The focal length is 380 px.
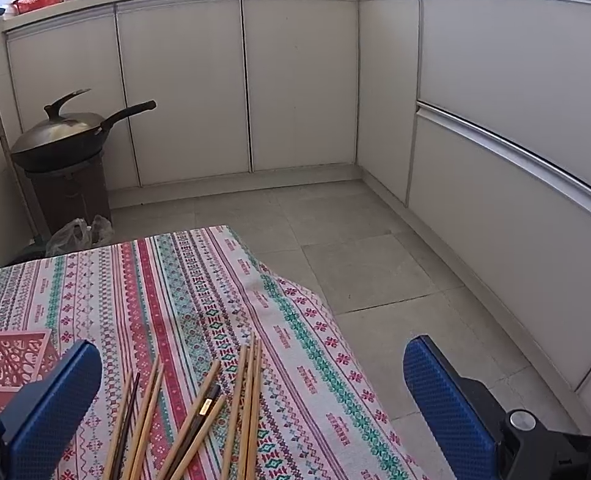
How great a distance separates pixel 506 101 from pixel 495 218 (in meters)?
0.247

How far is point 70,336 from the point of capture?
0.406m

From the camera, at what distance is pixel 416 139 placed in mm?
986

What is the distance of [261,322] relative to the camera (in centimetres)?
45.6

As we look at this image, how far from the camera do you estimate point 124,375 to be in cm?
37.2

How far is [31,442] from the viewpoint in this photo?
5.9 cm

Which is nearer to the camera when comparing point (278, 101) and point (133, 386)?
point (133, 386)

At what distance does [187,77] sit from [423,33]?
0.732m

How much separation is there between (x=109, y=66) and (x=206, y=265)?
87.2cm

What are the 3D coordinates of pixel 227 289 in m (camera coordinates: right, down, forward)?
(-0.090, 0.066, 0.497)

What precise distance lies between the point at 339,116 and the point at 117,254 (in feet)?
3.241

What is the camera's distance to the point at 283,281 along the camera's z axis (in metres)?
0.542

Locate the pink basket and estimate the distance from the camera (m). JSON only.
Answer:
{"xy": [12, 369], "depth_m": 0.288}

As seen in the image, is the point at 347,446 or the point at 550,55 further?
the point at 550,55

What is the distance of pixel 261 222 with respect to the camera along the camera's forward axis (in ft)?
3.974

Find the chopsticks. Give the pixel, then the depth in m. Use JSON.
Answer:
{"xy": [183, 432], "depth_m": 0.311}

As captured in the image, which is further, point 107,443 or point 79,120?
point 79,120

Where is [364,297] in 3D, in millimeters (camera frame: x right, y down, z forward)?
(168, 138, 894)

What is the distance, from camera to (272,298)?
497mm
